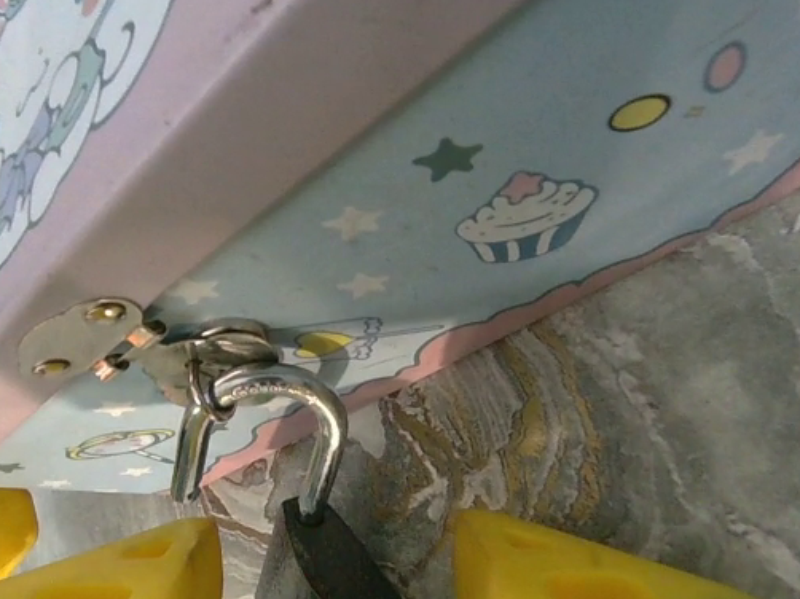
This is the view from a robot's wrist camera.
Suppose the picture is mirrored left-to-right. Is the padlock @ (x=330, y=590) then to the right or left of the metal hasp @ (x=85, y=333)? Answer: Left.
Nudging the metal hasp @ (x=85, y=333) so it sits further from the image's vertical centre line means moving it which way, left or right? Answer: Left.
